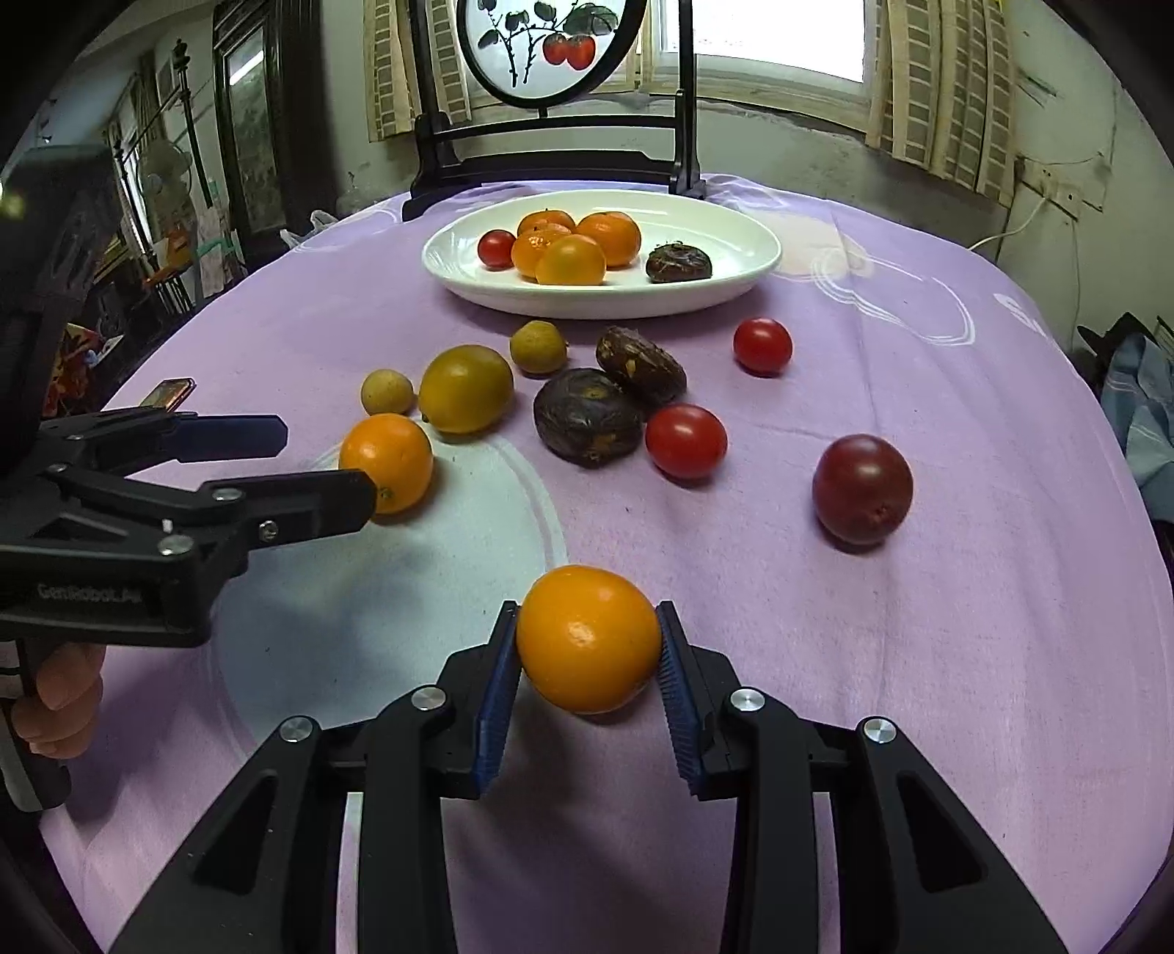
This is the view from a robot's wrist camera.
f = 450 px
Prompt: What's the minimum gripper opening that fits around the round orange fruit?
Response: 3.5 cm

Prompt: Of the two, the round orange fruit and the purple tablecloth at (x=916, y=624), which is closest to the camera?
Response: the round orange fruit

